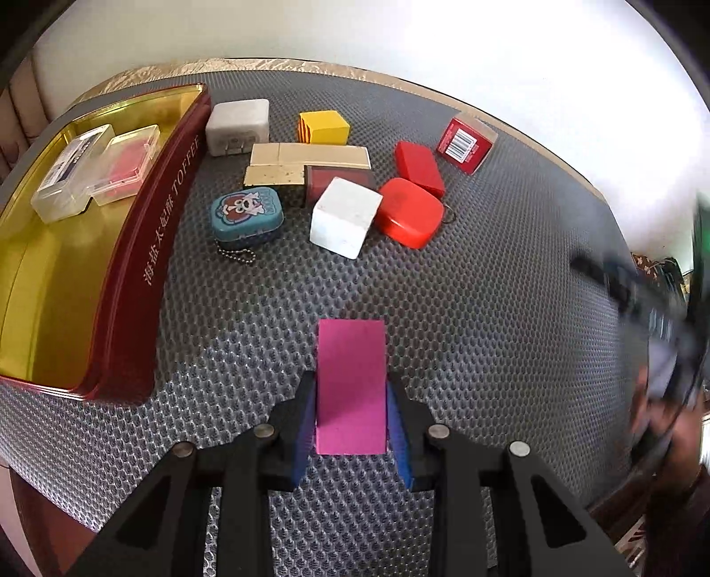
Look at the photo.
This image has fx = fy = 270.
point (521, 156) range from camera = 27.6cm
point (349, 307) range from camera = 13.8cm
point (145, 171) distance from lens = 13.7cm
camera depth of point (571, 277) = 19.7cm
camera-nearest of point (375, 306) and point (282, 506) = Point (282, 506)
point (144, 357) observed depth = 9.6cm
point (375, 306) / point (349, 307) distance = 1.4cm
